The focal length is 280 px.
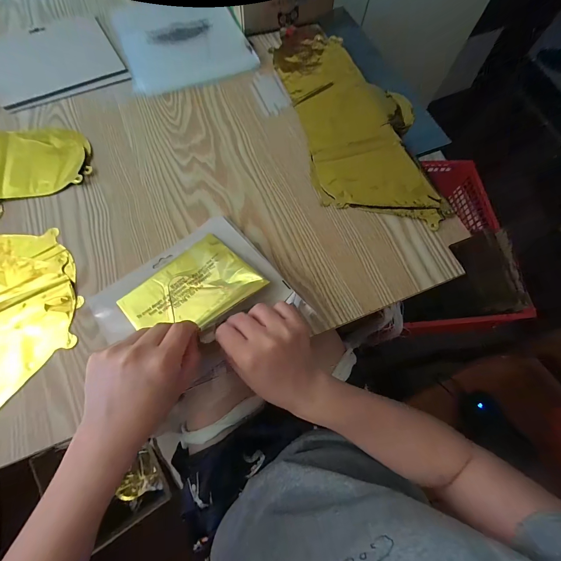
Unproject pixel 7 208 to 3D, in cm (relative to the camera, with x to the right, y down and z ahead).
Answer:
(-36.8, -9.7, 38.1)

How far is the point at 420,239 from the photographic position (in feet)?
1.280

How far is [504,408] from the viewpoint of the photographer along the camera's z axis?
611 mm

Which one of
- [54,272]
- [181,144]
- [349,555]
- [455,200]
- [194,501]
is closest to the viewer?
[349,555]

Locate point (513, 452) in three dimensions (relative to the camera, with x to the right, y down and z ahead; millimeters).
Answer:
(487, 358, 591)

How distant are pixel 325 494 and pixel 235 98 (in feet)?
1.910

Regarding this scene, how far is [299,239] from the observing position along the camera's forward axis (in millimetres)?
384

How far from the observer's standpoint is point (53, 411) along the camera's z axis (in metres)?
0.299

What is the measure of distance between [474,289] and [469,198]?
0.286 m

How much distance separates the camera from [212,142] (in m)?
0.441

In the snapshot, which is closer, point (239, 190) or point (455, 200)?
point (239, 190)

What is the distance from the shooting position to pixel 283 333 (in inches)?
10.13

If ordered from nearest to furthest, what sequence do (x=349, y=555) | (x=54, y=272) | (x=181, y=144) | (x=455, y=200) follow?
1. (x=349, y=555)
2. (x=54, y=272)
3. (x=181, y=144)
4. (x=455, y=200)

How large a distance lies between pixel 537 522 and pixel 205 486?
361 millimetres

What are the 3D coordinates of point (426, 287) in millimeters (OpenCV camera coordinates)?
(190, 9, 368)

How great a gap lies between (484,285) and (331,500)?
631 mm

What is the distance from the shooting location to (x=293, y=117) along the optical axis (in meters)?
0.465

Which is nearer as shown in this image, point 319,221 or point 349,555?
point 349,555

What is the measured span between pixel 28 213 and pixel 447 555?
1.855 feet

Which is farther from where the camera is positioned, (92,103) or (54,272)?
(92,103)

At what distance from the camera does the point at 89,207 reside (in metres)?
0.389

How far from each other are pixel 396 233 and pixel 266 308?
0.744 ft

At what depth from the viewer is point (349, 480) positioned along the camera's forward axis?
32.1cm
